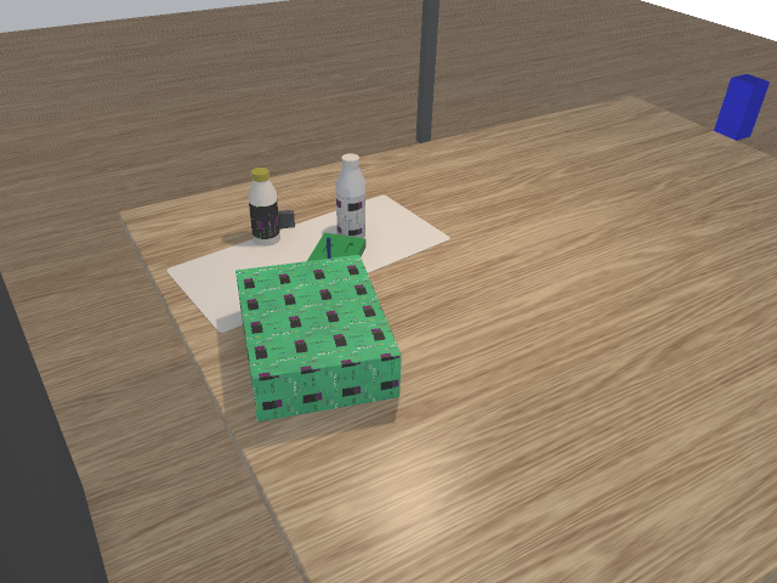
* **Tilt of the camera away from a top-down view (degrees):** 54 deg
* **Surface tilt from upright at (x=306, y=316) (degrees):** 90 deg
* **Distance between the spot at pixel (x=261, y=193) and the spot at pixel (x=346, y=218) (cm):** 15 centimeters
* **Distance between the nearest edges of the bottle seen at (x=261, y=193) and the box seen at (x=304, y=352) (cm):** 18 centimeters
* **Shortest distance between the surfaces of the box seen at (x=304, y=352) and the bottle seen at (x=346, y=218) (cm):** 16 centimeters
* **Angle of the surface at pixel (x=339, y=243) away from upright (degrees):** 90 deg
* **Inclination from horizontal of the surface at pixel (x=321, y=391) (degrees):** 90 deg
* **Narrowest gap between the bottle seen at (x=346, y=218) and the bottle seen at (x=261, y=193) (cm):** 10 centimeters
